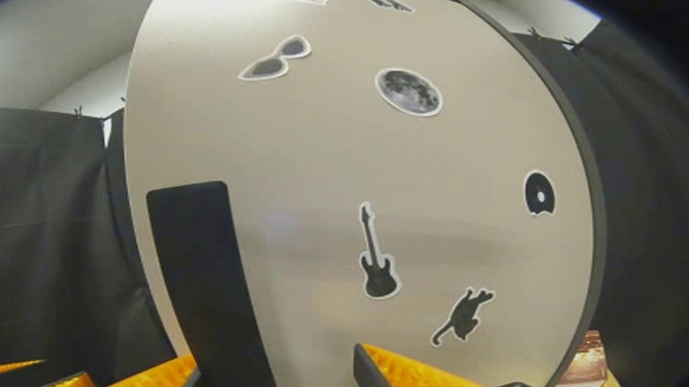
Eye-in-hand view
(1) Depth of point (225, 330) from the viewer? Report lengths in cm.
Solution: Roughly 10.0 cm.
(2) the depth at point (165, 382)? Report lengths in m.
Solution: Roughly 0.072 m.
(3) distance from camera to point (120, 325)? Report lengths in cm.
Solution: Roughly 46.2 cm.
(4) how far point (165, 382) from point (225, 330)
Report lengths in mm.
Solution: Roughly 40 mm.
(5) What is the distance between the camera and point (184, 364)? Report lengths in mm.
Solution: Roughly 93 mm.
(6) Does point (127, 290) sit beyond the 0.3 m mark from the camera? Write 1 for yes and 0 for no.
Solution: 1
